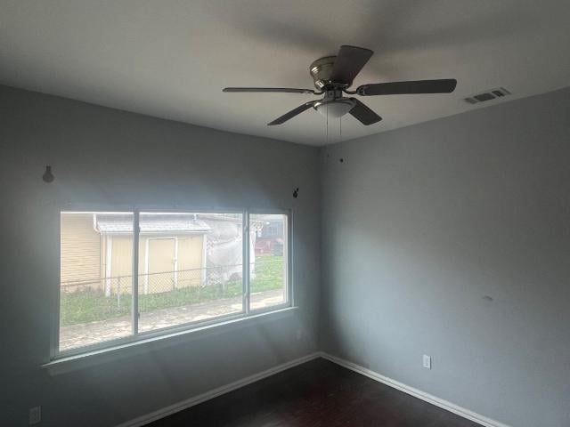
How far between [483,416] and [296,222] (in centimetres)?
258

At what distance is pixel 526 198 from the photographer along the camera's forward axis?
2682mm

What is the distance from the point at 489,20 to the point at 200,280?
119 inches

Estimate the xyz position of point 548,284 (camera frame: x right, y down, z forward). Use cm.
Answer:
(199, 53, 257)

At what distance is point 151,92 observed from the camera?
256cm

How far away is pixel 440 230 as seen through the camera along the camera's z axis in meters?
3.23

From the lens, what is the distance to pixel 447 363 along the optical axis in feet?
10.3

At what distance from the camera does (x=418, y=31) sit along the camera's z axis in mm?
1745

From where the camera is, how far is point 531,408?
2631 millimetres

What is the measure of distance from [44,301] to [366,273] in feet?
9.91

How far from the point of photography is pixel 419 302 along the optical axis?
11.0 ft

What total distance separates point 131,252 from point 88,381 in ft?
3.42

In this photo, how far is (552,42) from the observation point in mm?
1856

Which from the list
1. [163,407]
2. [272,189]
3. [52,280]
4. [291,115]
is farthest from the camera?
[272,189]

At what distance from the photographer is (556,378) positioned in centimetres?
252

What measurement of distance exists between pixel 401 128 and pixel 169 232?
8.38 feet

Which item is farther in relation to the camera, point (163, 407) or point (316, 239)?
point (316, 239)

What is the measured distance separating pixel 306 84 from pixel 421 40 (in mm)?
820

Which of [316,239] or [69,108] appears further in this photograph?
[316,239]

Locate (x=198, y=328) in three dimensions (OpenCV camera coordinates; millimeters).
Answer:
(-839, 1114, 3295)

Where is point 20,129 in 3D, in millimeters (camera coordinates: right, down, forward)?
(-1914, -610, 2473)

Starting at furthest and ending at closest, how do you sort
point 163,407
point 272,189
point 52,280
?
1. point 272,189
2. point 163,407
3. point 52,280

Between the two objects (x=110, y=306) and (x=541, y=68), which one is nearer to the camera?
(x=541, y=68)
